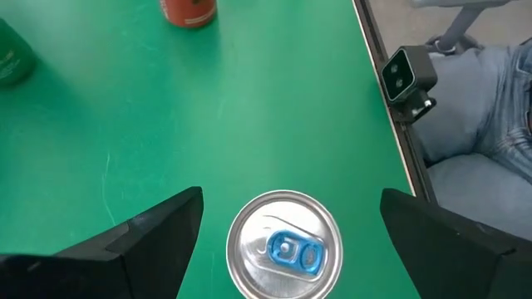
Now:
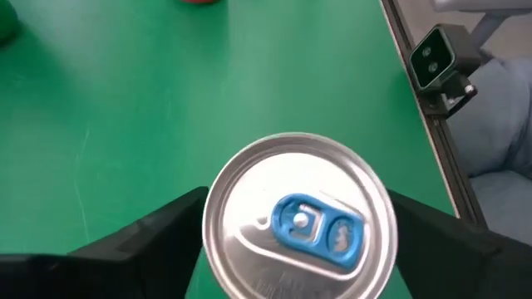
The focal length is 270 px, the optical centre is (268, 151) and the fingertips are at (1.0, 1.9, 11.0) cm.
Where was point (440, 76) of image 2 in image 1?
[405, 92]
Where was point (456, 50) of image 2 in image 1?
[416, 72]
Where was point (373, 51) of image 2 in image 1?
[350, 62]
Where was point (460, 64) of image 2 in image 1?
[420, 82]
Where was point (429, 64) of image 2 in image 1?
[396, 80]
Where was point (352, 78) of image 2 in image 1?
[332, 89]
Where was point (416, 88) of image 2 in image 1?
[387, 98]
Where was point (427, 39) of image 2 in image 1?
[395, 57]
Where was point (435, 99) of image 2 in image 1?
[402, 107]
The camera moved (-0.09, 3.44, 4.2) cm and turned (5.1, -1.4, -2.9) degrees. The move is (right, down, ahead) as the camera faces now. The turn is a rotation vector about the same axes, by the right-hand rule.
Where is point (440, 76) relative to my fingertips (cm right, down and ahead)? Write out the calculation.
Match in image 1: (405, 92)
Lens distortion: small
Corrected for the turn = (405, 92) rotated by (-5.1, 1.4, 2.9) degrees = (414, 123)
Parallax in y = 123 - 76 = 47 px
Pixels from centre = 123 - 151 = -28 px
Depth = (focal length × move down - pixels from centre × move ahead) / parallax = (270 × 3.44 - (-28) × 4.2) / 47 = (928.8 - (-117.6)) / 47 = 1046.4 / 47 = 22.3 cm
Right of the camera ≈ 14.4 cm
Down from the camera ≈ -6.3 cm
From the fingertips = (right, down, depth) - fingertips = (14.4, -6.3, 22.3) - (1.0, 1.9, 11.0) = (13.4, -8.2, 11.3) cm
Between the fingers? no
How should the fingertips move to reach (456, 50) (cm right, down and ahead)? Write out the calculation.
Match in image 1: (416, 72)
Lens distortion: small
Corrected for the turn = (416, 72) rotated by (-5.1, 1.4, 2.9) degrees = (425, 104)
Parallax in y = 104 - 50 = 54 px
Pixels from centre = 104 - 151 = -47 px
Depth = (focal length × move down - pixels from centre × move ahead) / parallax = (270 × 3.44 - (-47) × 4.2) / 54 = (928.8 - (-197.4)) / 54 = 1126.2 / 54 = 20.9 cm
Right of the camera ≈ 14.8 cm
Down from the camera ≈ -8.0 cm
From the fingertips = (right, down, depth) - fingertips = (14.8, -8.0, 20.9) - (1.0, 1.9, 11.0) = (13.8, -9.9, 9.9) cm
Between the fingers? no
